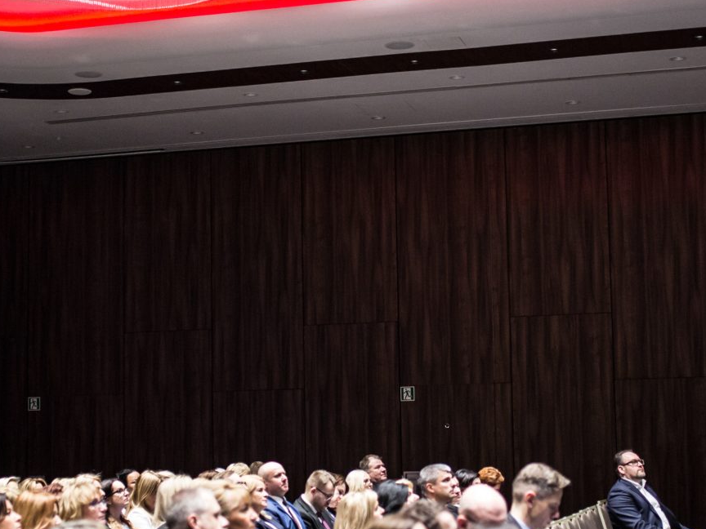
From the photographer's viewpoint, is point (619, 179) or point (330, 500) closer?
point (330, 500)

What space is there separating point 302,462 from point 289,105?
3.83 meters

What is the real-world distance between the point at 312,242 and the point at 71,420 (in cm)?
343

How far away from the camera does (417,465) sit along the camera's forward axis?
13238mm

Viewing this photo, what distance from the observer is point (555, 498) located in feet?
19.8

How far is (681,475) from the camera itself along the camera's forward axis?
12.5m

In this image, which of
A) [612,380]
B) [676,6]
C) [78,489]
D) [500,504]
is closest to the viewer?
[500,504]

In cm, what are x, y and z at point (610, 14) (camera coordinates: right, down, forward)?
(203, -197, 999)

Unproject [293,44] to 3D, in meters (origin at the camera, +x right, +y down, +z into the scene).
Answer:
(-0.49, -1.84, 10.66)

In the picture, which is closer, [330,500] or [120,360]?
[330,500]

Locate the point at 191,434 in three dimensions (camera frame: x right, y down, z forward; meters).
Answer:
(-1.78, 1.88, 13.93)

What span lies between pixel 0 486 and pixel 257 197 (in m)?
5.76

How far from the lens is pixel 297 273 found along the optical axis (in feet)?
45.5

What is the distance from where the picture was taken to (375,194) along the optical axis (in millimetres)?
13772

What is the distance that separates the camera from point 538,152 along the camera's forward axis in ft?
43.9

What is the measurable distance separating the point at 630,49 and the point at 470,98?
201cm

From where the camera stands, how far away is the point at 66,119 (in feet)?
42.1

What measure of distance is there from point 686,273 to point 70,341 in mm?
6865

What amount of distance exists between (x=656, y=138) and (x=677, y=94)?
854 millimetres

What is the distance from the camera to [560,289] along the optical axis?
43.0ft

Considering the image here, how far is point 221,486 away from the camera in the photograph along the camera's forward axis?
229 inches

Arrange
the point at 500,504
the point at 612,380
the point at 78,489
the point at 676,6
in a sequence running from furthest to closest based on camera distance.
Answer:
the point at 612,380 > the point at 676,6 > the point at 78,489 > the point at 500,504
